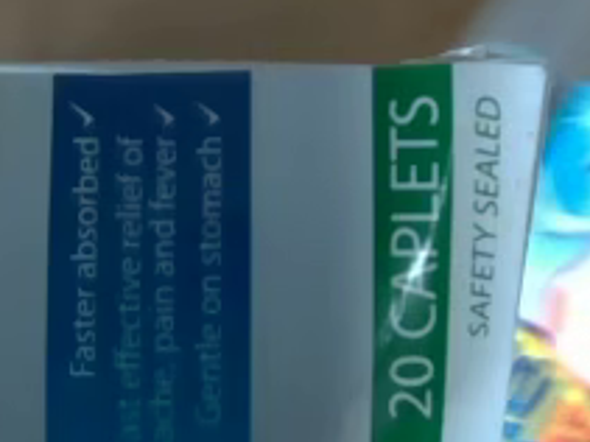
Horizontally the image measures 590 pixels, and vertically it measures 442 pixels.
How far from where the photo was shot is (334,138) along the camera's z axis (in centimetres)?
6.4

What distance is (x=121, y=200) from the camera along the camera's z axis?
63 millimetres

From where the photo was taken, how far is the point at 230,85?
0.210ft

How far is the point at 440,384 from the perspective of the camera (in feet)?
0.213

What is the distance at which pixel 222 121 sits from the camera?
64 mm

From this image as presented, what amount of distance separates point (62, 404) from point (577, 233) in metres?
0.255

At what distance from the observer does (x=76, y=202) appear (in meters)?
0.063

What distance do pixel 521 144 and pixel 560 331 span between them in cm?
23.5

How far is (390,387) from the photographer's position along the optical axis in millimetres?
64

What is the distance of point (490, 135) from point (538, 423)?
23.5 cm

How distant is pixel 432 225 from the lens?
0.064 meters

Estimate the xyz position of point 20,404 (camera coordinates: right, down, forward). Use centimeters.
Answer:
(-2.0, 1.3, 6.3)

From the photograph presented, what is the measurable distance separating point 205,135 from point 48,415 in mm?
23

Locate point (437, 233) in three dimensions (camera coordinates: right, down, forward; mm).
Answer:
(10, 1, 64)

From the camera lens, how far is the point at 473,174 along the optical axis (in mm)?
65

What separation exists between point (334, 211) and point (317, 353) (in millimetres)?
10

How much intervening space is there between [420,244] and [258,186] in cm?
1.2

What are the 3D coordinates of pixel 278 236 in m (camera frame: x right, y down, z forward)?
(-0.001, 0.001, 0.064)
